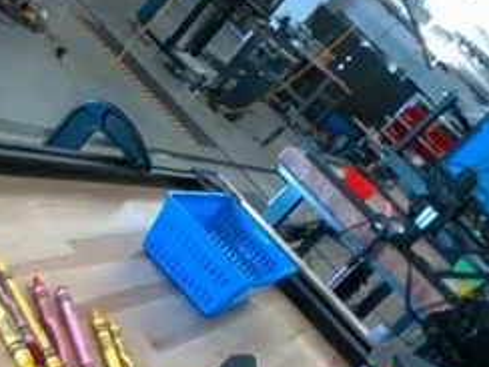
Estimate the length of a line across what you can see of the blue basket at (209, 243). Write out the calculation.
Physical span ≈ 10.9 cm
Edge pixels: (166, 198), (253, 293)
Span in the image = √((253 - 166)² + (293 - 198)²) = 129 px
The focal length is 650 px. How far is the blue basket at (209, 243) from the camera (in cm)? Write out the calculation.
Depth = focal length · physical span / span in the image = 650 · 10.9 / 129 = 54.9 cm
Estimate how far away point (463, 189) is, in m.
2.545
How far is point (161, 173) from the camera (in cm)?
72.0
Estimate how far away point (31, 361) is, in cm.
35.3
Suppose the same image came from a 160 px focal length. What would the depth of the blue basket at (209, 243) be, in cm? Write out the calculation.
Depth = focal length · physical span / span in the image = 160 · 10.9 / 129 = 13.5 cm
